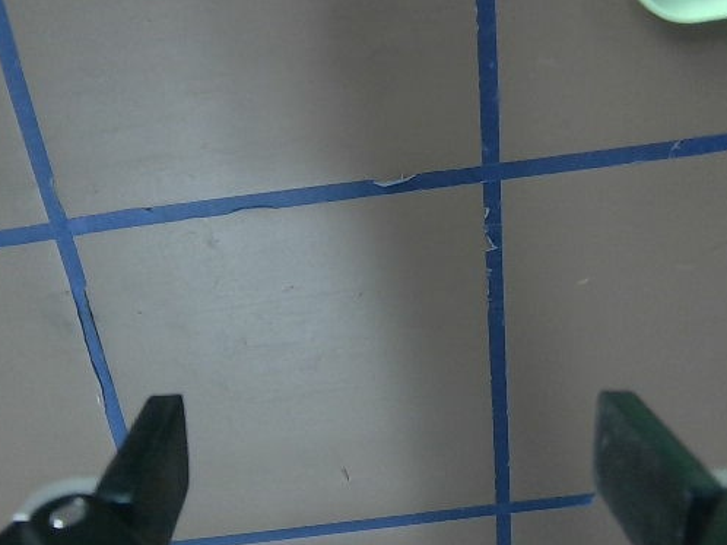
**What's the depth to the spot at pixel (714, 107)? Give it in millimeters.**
The depth is 367 millimeters.

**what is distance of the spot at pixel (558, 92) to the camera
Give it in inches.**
The spot at pixel (558, 92) sits about 14.1 inches away.

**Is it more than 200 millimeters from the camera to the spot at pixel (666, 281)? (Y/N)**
Y.

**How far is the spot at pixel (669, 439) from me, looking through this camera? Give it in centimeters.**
12.3 centimeters from the camera.

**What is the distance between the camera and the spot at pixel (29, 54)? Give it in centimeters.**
33.4 centimeters.

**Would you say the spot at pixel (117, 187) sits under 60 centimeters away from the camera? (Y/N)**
Y.

